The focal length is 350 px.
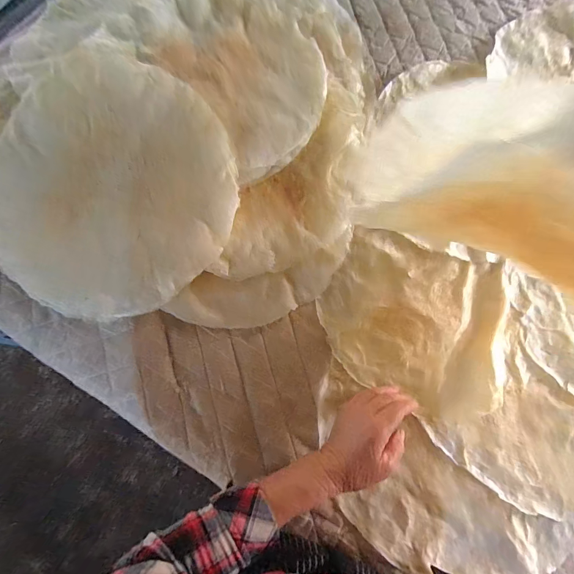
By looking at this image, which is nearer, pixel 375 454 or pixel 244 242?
pixel 375 454

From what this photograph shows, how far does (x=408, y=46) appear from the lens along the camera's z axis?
25.53 inches

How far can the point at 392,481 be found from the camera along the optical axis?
42.2 centimetres

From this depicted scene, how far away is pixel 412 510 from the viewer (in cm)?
40.9

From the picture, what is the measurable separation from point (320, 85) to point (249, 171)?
0.18 m

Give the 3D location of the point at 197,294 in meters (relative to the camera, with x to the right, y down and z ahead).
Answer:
(-0.127, 0.013, 0.497)

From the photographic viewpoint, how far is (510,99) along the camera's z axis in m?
0.19

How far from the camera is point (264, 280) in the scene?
1.684ft

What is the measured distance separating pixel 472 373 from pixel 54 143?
72.2 cm

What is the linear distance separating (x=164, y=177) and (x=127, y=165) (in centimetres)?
5.6

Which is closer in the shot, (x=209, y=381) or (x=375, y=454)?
(x=375, y=454)

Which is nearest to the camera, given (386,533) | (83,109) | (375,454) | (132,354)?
(375,454)

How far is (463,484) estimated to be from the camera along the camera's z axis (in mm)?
420

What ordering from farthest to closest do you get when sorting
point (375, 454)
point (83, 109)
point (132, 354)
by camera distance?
point (83, 109) → point (132, 354) → point (375, 454)

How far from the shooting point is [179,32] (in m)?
0.60

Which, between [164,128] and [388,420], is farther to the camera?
[164,128]

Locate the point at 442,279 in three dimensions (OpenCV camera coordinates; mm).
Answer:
(232, -9, 507)

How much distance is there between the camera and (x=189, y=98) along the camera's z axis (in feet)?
1.73

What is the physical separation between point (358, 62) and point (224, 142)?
303 millimetres

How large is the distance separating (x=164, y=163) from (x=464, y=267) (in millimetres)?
467

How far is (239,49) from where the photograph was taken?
0.59 metres

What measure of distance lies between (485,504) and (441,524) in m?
0.06

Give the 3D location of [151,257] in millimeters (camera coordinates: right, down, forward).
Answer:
(-191, -39, 502)
